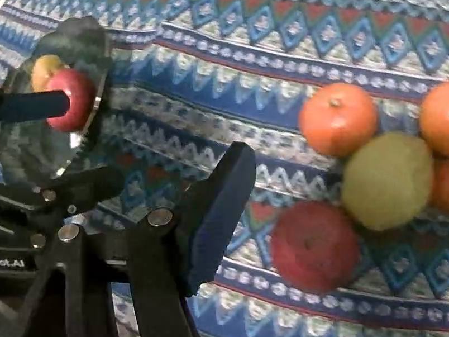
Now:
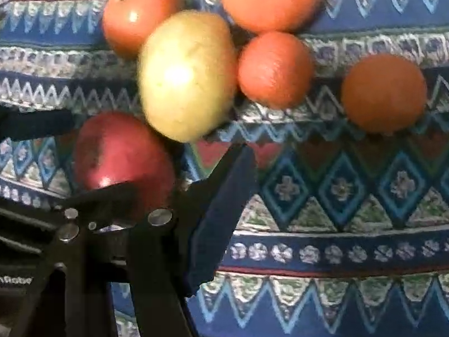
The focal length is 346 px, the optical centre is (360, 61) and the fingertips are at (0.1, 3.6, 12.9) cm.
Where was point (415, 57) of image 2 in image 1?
out of view
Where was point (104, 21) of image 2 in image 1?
[302, 115]
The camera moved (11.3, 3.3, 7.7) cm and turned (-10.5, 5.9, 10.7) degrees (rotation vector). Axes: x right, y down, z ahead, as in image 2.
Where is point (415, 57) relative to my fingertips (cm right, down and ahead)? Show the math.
In image 1: out of view, so can't triangulate
Depth ≈ 22.5 cm
Right of the camera = (x - centre x) * depth / focal length = (415 - 360) * 22.5 / 346 = 3.6 cm
Down from the camera = (y - centre y) * depth / focal length = (57 - 61) * 22.5 / 346 = -0.3 cm
From the fingertips = (right, down, depth) - fingertips = (3.6, -0.3, 22.5) - (0.1, 3.6, 12.9) = (3.5, -3.9, 9.6) cm
If I closed now, would that point be between the fingertips? no
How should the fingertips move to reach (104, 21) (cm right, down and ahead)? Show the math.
In image 1: (302, 115)
Lens distortion: too large to triangulate
Depth ≈ 19.1 cm
Right of the camera ≈ -17.8 cm
Down from the camera ≈ -2.8 cm
From the fingertips = (right, down, depth) - fingertips = (-17.8, -2.8, 19.1) - (0.1, 3.6, 12.9) = (-17.9, -6.4, 6.2) cm
If I closed now, would that point be between the fingertips? no
